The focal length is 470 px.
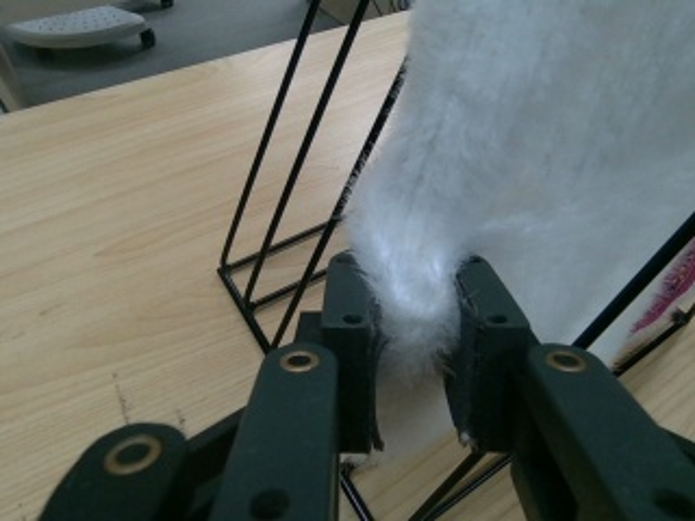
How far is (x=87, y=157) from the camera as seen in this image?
1.051 feet

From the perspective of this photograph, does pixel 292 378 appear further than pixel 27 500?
No

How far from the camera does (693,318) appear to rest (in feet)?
0.790

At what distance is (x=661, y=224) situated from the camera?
103 millimetres

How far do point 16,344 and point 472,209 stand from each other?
23.7 centimetres

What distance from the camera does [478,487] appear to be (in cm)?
18.7

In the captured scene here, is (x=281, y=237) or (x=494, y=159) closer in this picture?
(x=494, y=159)

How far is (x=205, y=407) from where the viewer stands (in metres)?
0.208

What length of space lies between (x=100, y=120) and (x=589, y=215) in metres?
0.358

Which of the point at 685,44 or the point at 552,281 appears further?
the point at 552,281

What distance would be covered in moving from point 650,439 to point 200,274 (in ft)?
0.772

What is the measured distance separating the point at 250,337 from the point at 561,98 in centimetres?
18.5

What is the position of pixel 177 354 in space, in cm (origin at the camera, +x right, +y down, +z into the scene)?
(-8.1, 4.5, 22.5)

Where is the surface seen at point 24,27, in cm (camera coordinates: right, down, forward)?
(-99.6, -72.3, 145.4)

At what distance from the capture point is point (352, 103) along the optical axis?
369mm

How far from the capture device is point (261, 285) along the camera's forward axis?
0.824 ft

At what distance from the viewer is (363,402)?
73 mm
